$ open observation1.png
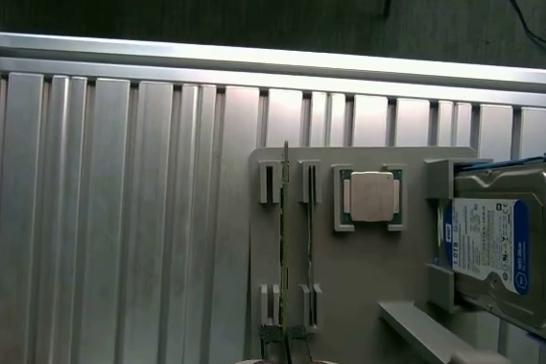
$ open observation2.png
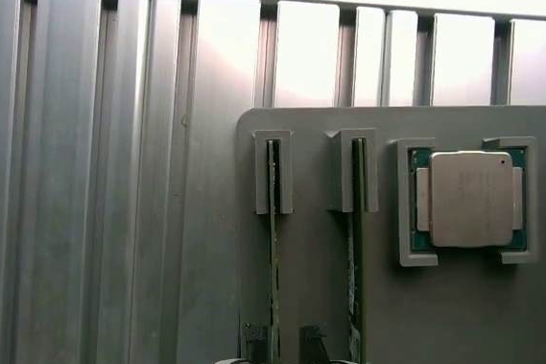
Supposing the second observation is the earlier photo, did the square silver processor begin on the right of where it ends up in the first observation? yes
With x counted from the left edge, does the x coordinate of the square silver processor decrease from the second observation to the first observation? yes
